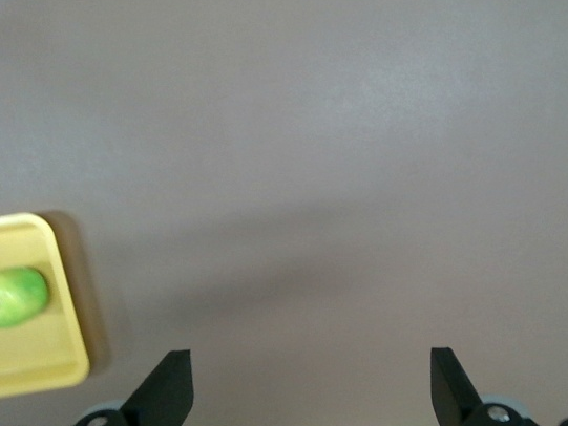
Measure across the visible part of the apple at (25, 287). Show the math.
Real size ~ 7.4 cm
Edges: (25, 268), (25, 321)
Apparent size = 321 - 268 = 53 px
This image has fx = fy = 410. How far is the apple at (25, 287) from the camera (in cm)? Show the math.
Depth = focal length * real size / apparent size = 410 * 7.4 / 53 = 57.2 cm
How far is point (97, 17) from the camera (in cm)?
55.1
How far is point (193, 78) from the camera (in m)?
0.563
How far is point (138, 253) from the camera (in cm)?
60.1
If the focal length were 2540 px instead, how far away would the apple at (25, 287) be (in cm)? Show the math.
Depth = focal length * real size / apparent size = 2540 * 7.4 / 53 = 354.6 cm
